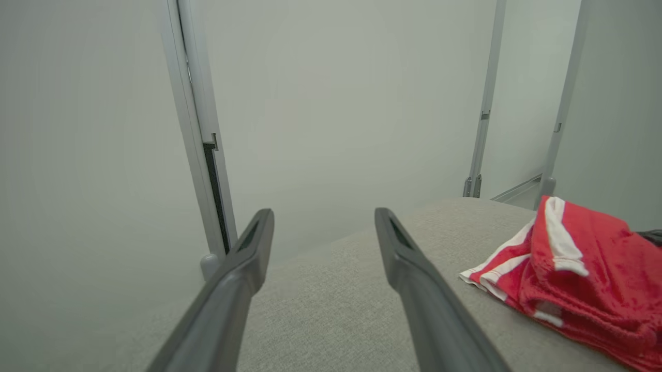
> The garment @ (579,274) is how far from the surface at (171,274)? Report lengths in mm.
654 mm
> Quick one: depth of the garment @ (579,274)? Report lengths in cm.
I'd say 18.8 cm.
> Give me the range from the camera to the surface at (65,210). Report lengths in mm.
Depth: 411 mm.
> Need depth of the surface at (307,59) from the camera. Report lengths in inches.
The surface at (307,59) sits about 22.4 in away.
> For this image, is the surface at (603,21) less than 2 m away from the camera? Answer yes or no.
yes
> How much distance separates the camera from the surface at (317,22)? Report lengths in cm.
Looks like 55.3 cm.
